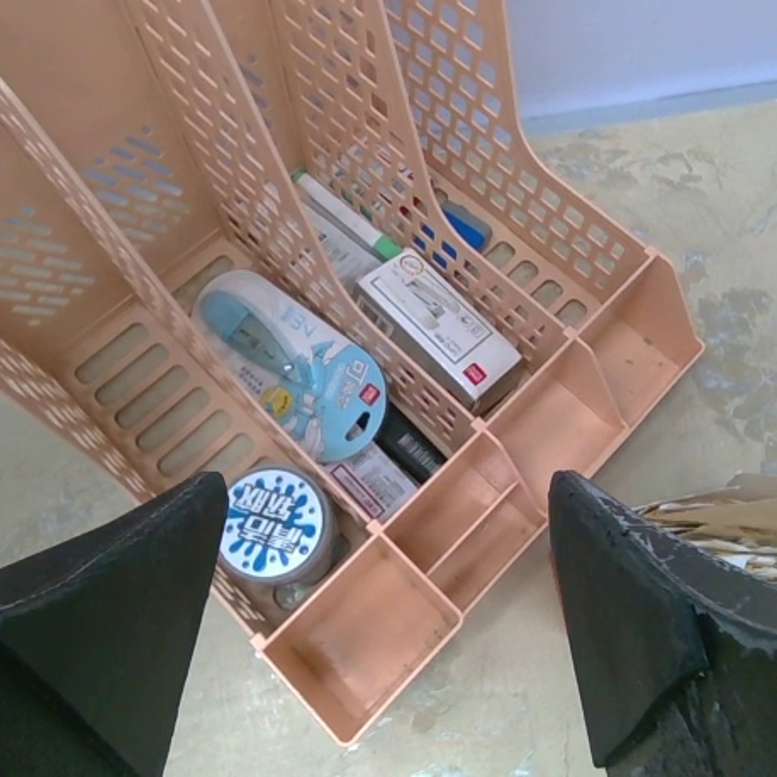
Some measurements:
| the perforated peach plastic organizer at <92, 128> lateral displacement from the fingertips (mm) | left: 167 |
| L/R of the blue tape dispenser at <309, 377> w.r.t. gripper | left |
| distance, fingertips to the small box at <404, 297> (mm) | 296 |
| the round tin at <280, 523> L/R of the gripper | left |
| forward distance from the jaw tips along the gripper's axis to the perforated peach plastic organizer at <92, 128> (mm) | 254 |
